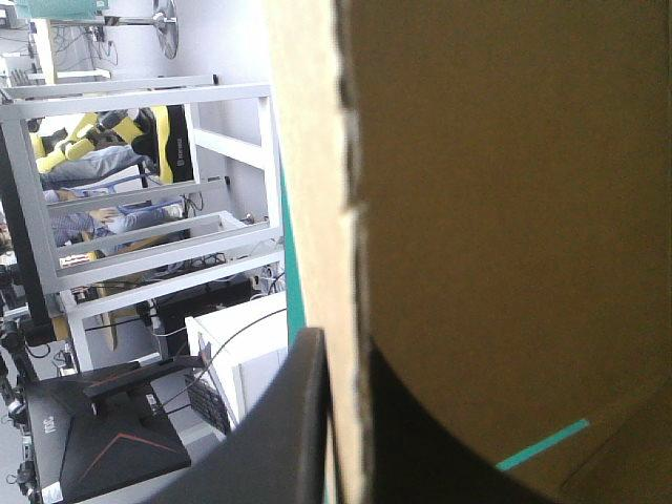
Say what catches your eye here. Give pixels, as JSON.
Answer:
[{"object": "box", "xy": [504, 188]}]

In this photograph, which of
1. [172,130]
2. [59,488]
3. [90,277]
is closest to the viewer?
[59,488]

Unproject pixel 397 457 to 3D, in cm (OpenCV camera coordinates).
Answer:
(0.9, 3.0, 6.8)

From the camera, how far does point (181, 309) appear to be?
226.0cm

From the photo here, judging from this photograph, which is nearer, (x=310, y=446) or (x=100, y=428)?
(x=310, y=446)

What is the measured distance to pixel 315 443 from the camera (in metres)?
0.075

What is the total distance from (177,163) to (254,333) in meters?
1.794

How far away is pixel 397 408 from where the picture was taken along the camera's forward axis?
8.1 centimetres

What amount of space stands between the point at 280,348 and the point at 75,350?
2.495ft

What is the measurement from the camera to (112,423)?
60.20 inches

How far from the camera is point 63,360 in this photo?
188.0 centimetres

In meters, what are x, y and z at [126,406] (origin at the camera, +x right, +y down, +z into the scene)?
(-0.626, 0.555, 1.601)

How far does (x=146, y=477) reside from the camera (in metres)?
1.360

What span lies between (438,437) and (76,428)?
1690 millimetres

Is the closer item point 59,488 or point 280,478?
point 280,478

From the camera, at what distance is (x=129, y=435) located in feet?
4.888

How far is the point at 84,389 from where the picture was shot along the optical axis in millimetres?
1609
